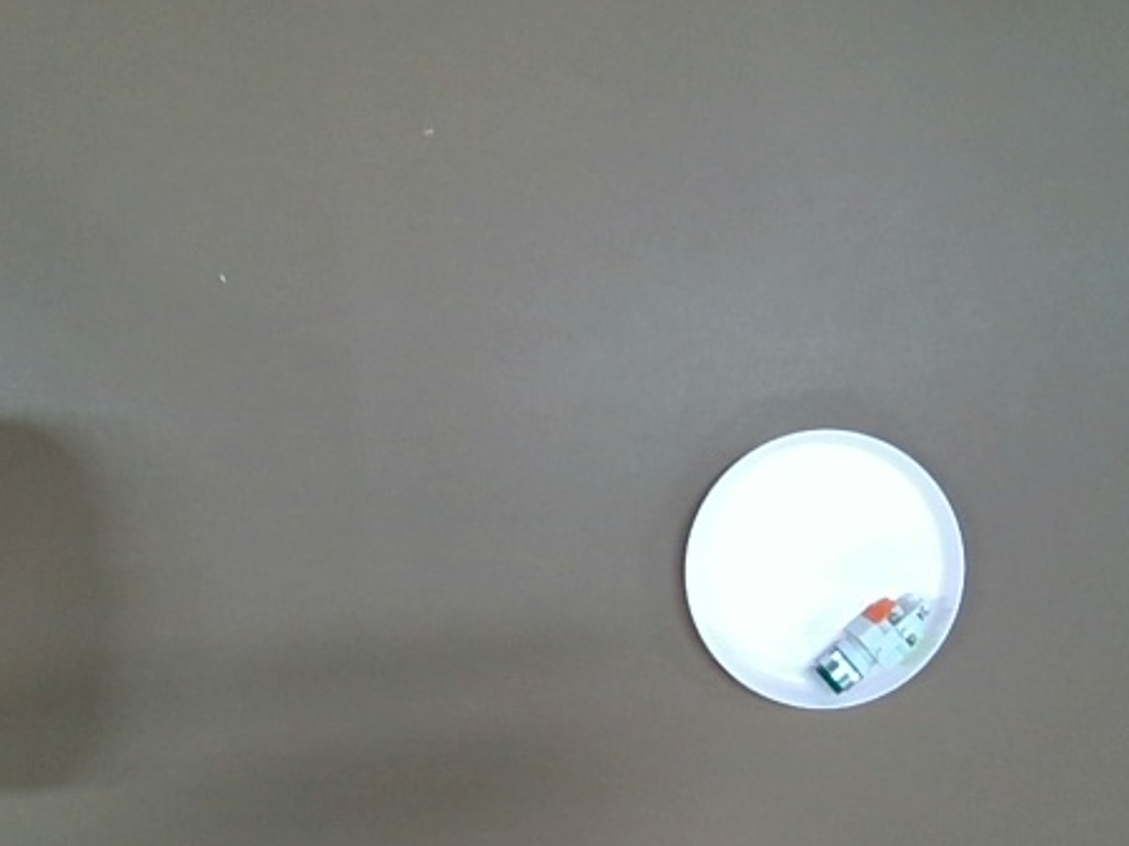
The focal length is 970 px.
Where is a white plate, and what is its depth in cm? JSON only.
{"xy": [789, 544], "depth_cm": 64.8}
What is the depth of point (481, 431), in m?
0.649
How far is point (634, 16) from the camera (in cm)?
63.0
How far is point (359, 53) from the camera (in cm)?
63.2
